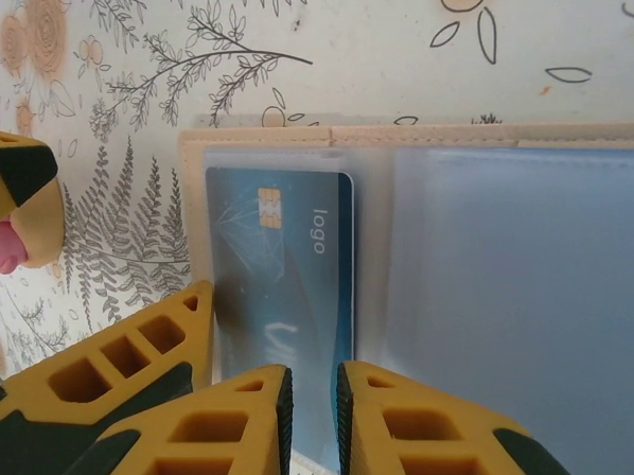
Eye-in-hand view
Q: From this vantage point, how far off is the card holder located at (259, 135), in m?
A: 0.13
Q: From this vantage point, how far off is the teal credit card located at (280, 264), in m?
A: 0.12
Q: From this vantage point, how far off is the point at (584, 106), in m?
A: 0.08
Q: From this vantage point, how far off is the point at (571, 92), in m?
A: 0.08
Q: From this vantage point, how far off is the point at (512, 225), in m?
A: 0.08
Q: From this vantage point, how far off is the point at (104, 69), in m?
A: 0.17
